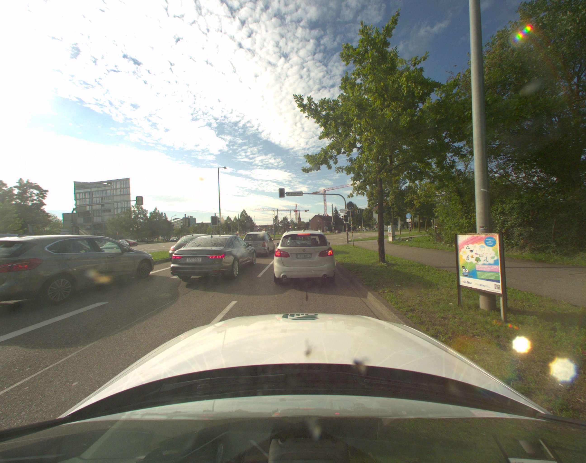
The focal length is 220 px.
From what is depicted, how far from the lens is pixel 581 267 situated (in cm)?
572

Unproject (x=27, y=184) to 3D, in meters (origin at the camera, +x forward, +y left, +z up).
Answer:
(49.34, 60.77, 10.22)

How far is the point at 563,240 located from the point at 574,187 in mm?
1676

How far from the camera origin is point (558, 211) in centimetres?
683

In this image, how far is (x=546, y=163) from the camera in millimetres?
7119

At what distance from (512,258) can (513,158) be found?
3.40 m

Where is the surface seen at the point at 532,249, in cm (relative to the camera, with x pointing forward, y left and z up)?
(765, -821, -65)

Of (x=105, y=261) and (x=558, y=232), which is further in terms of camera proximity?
(x=558, y=232)

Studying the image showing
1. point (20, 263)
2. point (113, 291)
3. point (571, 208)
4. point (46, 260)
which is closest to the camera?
point (20, 263)

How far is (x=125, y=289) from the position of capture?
6177 millimetres

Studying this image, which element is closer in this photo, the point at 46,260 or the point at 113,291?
the point at 46,260

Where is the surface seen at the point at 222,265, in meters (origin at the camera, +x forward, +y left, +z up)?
(6.54, 2.21, -1.02)

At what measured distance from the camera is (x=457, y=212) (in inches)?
423

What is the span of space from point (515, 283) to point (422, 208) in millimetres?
36715

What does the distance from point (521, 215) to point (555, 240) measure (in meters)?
1.31

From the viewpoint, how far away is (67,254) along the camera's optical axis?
5.21 metres

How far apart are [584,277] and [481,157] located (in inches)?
168

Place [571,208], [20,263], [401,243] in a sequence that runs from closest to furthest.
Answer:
[20,263]
[571,208]
[401,243]

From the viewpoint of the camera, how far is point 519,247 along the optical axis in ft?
26.6

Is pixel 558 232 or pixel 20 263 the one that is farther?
pixel 558 232

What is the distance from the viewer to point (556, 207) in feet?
23.5

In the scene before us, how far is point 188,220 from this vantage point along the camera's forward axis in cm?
2202

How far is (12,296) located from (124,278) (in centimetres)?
246
